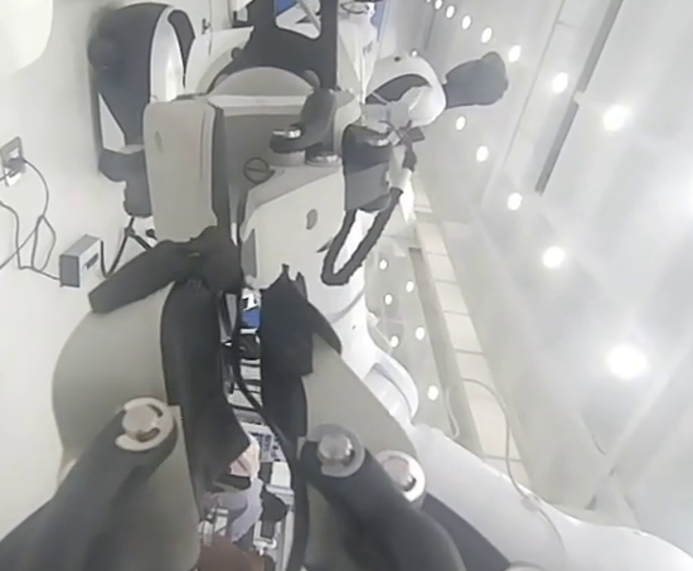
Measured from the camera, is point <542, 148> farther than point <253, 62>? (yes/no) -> Yes
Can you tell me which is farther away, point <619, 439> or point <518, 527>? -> My answer is point <619, 439>.
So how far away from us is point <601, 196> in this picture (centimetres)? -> Looks like 568 centimeters.
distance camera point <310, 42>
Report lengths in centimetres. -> It's 24 centimeters away.
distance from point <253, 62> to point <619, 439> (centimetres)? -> About 550 centimeters, straight-line.
